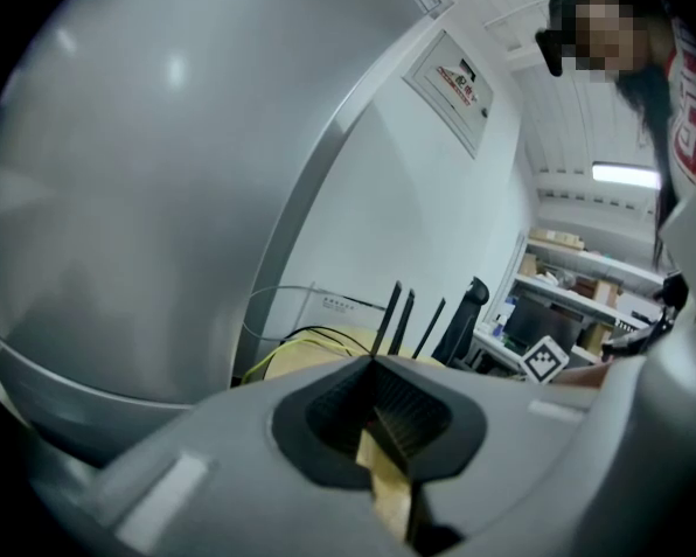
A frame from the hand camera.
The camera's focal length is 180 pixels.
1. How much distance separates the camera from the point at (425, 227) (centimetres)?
About 59.3 centimetres
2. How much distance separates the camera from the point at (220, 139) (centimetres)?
About 10.1 centimetres
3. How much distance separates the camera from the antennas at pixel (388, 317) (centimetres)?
About 26.3 centimetres
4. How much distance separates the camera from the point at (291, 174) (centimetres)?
About 14.5 centimetres
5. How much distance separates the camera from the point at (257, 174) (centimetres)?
About 13.0 centimetres
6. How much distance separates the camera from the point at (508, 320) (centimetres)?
About 117.4 centimetres
